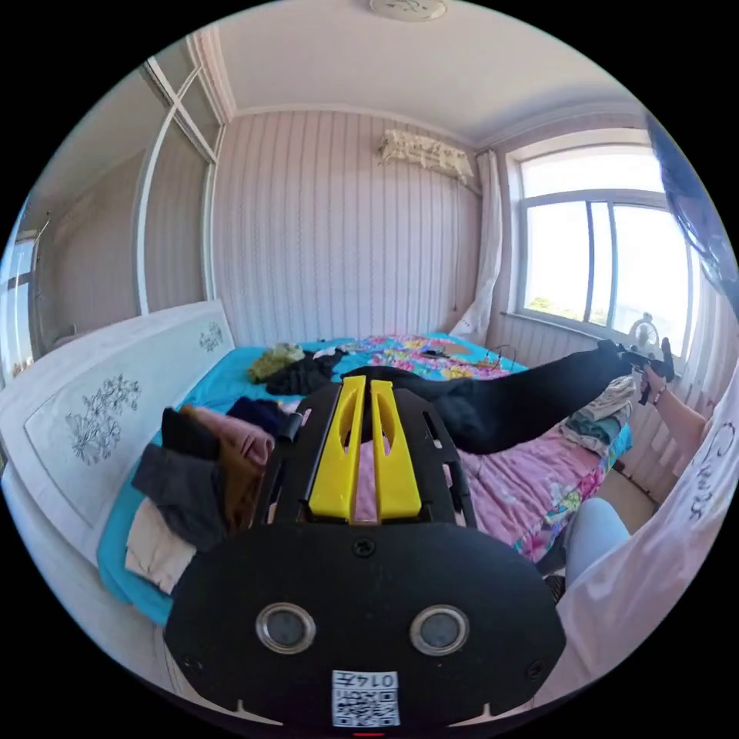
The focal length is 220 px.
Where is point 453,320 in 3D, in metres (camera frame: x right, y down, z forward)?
(0.984, -0.676, 2.460)

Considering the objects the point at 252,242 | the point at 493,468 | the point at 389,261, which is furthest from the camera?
the point at 389,261

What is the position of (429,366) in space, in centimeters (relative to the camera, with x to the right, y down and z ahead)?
(40.3, -7.5, 148.0)

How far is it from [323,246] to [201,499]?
202.3 cm

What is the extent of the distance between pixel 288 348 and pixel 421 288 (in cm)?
152.4

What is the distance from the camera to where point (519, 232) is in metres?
1.757

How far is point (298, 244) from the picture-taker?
166.9 cm

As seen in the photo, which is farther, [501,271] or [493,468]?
[501,271]

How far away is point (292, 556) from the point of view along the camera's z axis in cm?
4.2

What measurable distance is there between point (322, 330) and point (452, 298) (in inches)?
59.82

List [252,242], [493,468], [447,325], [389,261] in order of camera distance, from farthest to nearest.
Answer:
[447,325]
[389,261]
[252,242]
[493,468]

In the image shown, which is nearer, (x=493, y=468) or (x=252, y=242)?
(x=493, y=468)

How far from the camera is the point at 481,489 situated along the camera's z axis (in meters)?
0.552

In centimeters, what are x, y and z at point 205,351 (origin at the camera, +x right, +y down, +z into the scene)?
(-118.6, -18.2, 128.4)

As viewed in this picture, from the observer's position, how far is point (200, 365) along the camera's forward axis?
119.7 centimetres

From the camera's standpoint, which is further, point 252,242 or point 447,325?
point 447,325

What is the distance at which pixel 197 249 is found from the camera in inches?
51.87

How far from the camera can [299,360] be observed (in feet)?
4.696

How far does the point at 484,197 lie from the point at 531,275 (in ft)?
3.388

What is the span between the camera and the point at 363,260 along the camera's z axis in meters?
1.900

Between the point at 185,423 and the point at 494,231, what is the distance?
2.785 meters

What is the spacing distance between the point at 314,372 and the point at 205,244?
1.568 m

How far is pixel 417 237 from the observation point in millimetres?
1911
